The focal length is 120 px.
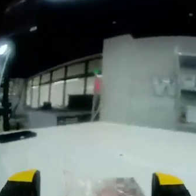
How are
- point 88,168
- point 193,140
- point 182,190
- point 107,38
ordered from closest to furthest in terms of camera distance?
point 182,190, point 88,168, point 193,140, point 107,38

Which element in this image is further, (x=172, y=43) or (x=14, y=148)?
(x=172, y=43)

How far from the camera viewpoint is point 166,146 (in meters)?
0.393

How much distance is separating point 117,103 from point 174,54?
1690mm

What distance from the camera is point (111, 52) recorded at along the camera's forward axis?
2.828 metres

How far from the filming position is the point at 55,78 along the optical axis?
4.596 metres

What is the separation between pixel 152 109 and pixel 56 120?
186.3 centimetres

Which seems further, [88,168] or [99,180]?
[88,168]

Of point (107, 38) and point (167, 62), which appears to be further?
point (107, 38)

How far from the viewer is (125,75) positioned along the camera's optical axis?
103.09 inches

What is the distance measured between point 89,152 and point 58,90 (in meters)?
4.401

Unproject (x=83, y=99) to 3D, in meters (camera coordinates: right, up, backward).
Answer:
(-0.433, -0.058, -3.630)

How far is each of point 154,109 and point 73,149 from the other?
234.1 centimetres

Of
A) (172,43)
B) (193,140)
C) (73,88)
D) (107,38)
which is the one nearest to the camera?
(193,140)

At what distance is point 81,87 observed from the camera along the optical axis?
4.037 meters

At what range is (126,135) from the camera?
568mm

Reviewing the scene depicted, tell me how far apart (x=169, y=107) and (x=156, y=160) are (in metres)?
2.290

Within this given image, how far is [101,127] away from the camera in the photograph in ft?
2.452

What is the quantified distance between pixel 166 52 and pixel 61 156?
2.811 metres

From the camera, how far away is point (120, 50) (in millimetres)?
2710

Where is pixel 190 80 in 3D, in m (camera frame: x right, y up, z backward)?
(1.489, 0.354, -1.596)

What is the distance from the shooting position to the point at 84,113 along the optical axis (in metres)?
2.718

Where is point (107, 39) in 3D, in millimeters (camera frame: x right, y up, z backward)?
(238, 1507, -2919)
